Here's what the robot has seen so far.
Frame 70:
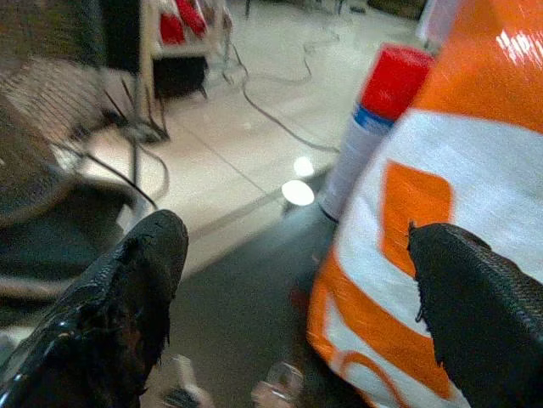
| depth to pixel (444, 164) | 17.5 cm |
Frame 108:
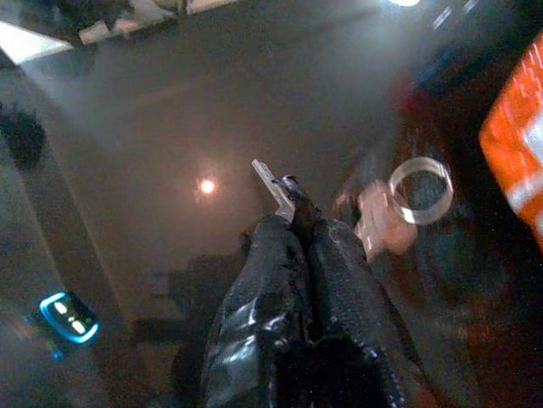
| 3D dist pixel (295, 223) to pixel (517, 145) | 10.8 cm |
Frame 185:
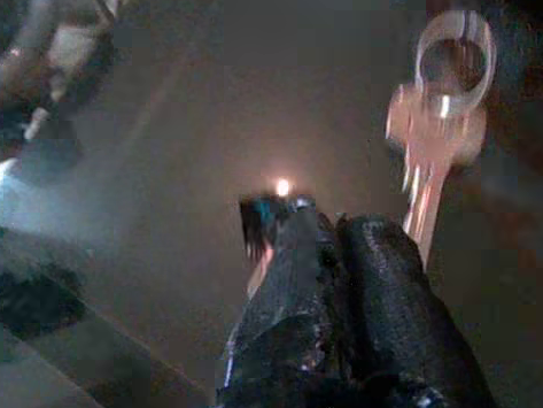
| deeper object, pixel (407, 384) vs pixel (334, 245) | Pixel (334, 245) |
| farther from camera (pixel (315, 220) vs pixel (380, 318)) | Pixel (315, 220) |
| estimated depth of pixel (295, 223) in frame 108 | 9.2 cm |
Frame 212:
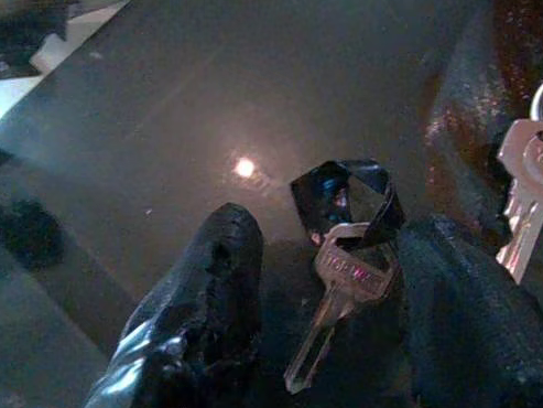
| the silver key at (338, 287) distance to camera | 11.3 cm |
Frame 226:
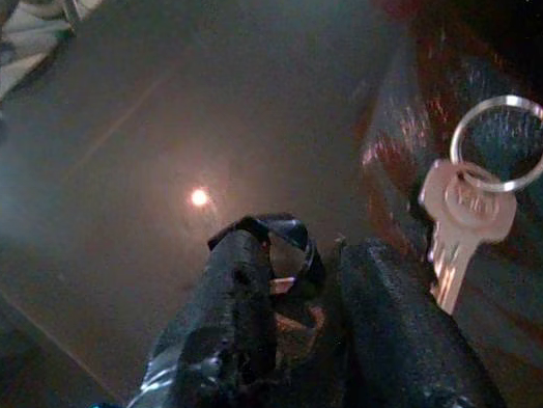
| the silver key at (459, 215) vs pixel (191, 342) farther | The silver key at (459, 215) |
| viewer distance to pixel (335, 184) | 12.0 cm |
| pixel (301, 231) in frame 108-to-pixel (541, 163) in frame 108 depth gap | 4.0 cm |
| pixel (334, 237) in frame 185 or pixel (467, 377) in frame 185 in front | Pixel (467, 377) in frame 185 |
